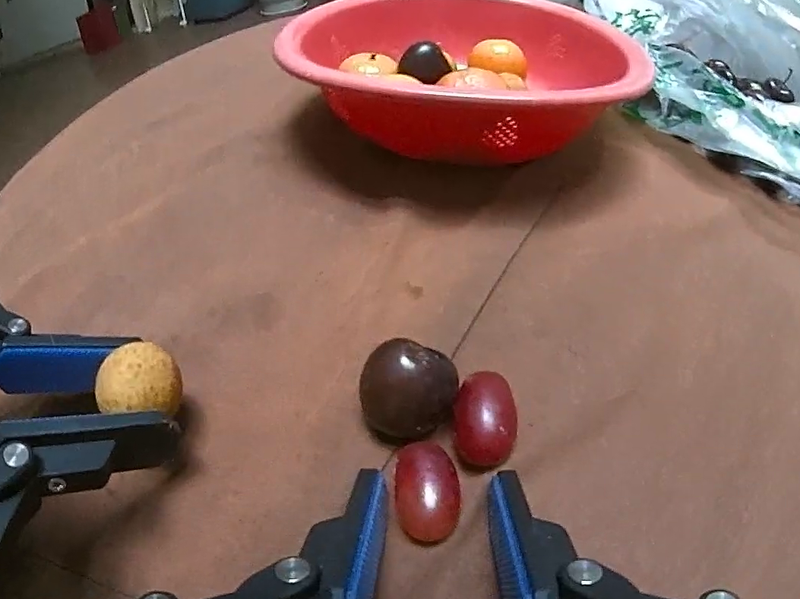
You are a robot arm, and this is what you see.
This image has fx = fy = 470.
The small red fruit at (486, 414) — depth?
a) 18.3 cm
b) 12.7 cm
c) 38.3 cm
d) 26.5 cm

b) 12.7 cm

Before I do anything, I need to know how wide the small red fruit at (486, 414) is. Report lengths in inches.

0.7 in.

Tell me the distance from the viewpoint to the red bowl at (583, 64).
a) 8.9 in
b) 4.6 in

a) 8.9 in

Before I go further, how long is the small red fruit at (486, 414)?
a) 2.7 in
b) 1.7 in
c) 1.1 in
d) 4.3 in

c) 1.1 in

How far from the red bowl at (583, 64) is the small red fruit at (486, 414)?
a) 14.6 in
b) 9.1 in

b) 9.1 in

